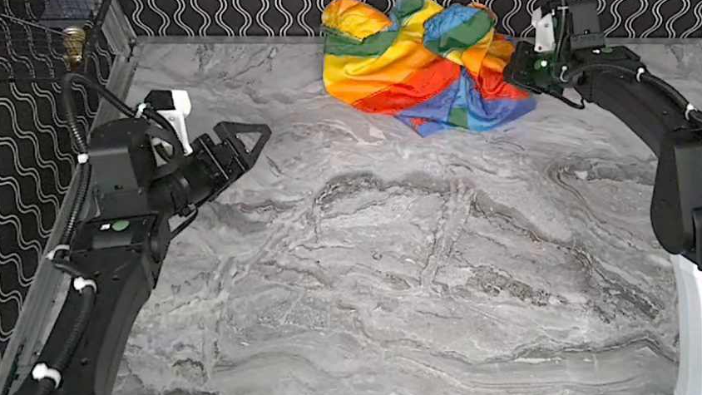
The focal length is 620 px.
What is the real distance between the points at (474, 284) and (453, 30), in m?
0.455
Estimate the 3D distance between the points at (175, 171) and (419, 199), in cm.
42.6
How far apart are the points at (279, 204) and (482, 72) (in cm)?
39.9
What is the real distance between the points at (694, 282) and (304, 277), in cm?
53.1
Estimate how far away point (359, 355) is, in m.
0.852
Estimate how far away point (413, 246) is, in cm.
95.2
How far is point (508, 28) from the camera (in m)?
1.250
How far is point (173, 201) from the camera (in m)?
0.696
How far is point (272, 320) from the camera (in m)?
0.880
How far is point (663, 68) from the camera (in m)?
1.177
